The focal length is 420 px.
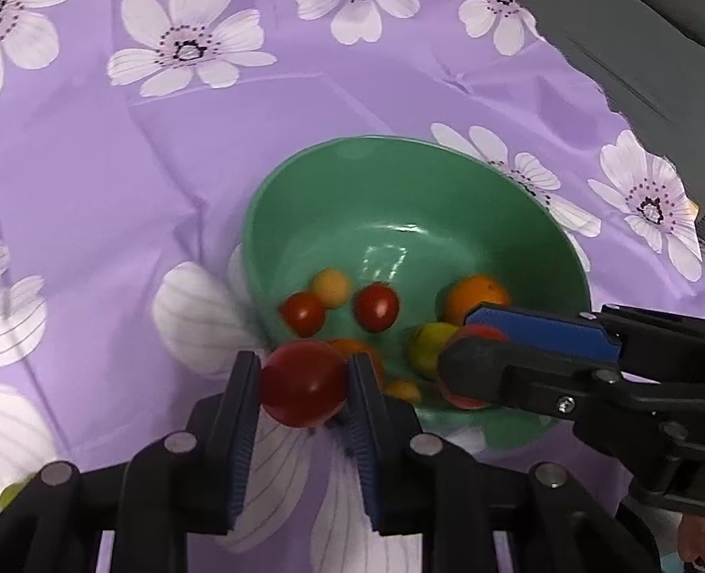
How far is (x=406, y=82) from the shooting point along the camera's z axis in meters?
0.56

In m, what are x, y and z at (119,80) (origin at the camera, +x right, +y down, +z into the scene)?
(-0.285, -0.254, 0.408)

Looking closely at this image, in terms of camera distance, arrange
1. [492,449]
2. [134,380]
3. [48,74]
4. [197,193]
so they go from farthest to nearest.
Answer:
1. [48,74]
2. [197,193]
3. [134,380]
4. [492,449]

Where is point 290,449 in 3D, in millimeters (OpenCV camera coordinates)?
(-29, 81, 193)

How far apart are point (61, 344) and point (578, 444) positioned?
1.074ft

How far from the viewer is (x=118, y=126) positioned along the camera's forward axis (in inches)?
13.54

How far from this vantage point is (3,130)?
1.025ft

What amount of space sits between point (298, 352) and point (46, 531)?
0.284ft

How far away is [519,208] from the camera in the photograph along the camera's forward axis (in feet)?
0.91

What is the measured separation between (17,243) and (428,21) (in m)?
0.69

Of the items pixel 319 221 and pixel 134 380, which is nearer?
pixel 134 380

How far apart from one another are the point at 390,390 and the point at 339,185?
14.4 centimetres

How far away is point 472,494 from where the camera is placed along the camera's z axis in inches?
2.60

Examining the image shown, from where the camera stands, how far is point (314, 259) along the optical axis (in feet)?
0.93

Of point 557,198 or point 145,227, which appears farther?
point 557,198

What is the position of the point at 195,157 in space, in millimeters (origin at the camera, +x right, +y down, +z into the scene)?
(-137, -114, 334)

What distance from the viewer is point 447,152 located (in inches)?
11.24

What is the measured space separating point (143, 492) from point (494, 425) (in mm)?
144

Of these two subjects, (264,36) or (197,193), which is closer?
(197,193)

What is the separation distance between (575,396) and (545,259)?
0.19 meters

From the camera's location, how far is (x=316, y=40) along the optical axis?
0.58 m

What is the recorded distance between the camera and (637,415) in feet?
0.25

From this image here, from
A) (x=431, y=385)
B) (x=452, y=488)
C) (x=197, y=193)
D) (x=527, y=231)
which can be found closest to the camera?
(x=452, y=488)
